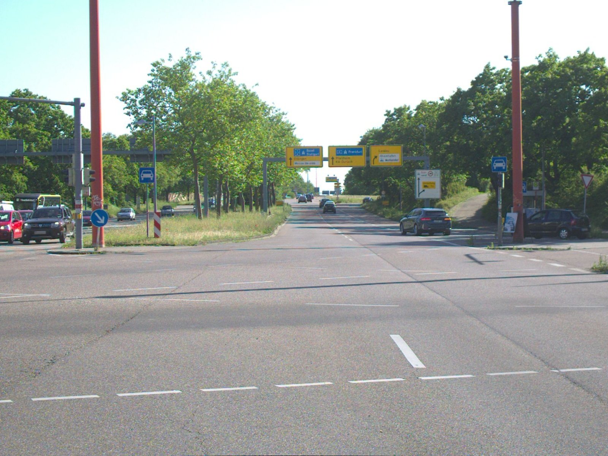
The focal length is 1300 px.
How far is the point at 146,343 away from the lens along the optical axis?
14608mm

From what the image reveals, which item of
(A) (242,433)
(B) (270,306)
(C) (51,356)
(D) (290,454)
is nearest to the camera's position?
(D) (290,454)

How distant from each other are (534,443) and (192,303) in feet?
39.7

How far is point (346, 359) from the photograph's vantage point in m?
13.3

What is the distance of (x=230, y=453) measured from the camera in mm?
8473

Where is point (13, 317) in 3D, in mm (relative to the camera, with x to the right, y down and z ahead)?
(-4021, 1227, 17968)

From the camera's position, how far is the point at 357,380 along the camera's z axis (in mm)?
11825

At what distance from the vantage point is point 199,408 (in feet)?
33.7

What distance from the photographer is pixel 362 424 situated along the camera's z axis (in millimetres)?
9513

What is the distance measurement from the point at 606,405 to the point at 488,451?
245cm

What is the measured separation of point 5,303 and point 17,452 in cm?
1237

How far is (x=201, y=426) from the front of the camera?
9.43 metres

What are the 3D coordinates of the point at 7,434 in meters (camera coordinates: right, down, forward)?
(-2.05, 1.42, 9.00)

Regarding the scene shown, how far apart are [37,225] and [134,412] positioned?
150 feet

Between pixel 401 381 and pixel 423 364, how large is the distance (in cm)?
118

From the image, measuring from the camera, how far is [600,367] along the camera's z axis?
12880 mm

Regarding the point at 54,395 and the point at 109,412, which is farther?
the point at 54,395

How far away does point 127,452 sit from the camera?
832 centimetres

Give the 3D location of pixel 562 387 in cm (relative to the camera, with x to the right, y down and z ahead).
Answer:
(226, 139, 1143)

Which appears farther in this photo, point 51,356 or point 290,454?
point 51,356

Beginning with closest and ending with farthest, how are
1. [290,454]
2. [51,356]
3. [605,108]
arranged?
[290,454]
[51,356]
[605,108]

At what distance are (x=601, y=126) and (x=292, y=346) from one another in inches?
2465

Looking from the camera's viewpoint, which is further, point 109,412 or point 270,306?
point 270,306
